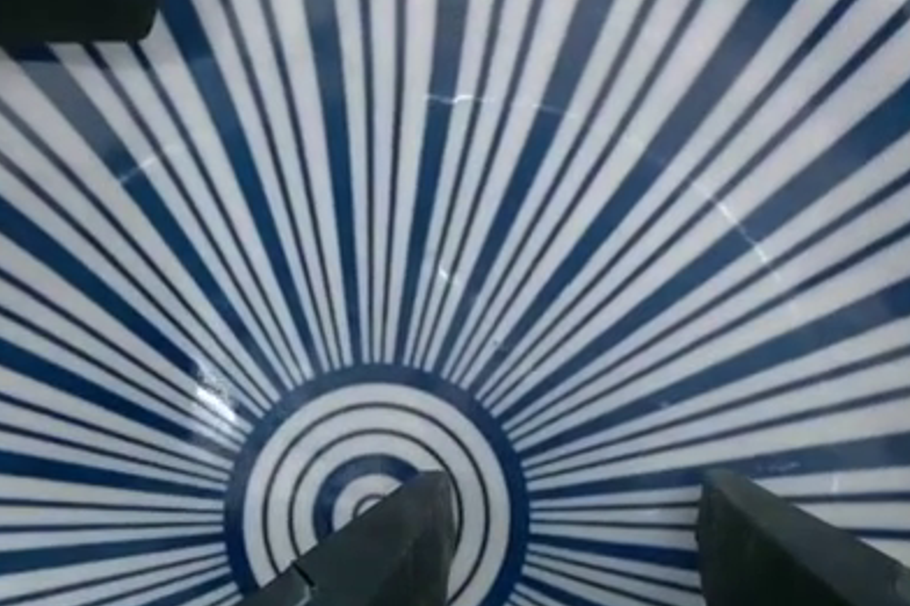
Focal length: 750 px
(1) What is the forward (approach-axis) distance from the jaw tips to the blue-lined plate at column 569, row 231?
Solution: 0.024 m.
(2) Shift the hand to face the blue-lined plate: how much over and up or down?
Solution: 0.003 m to the left, 0.035 m up.
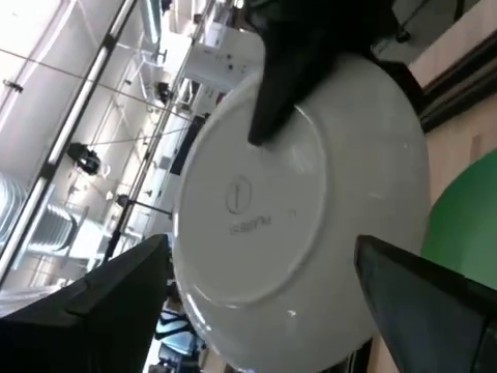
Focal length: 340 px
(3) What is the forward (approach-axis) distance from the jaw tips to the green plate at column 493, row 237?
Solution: 0.188 m.
